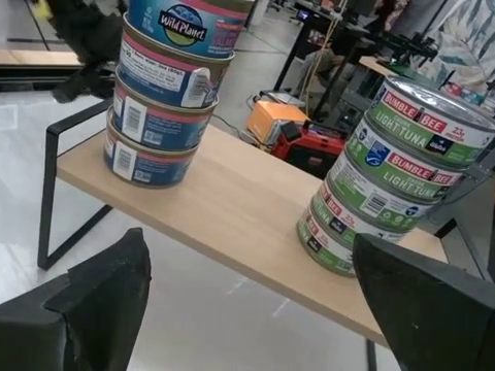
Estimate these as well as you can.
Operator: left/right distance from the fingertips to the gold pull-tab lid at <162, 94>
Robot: left: 55 millimetres
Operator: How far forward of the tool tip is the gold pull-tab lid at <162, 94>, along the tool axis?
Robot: 154 millimetres
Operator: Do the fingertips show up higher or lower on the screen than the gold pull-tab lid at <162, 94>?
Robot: lower
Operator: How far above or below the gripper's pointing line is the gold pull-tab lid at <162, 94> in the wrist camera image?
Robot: up: 34 millimetres
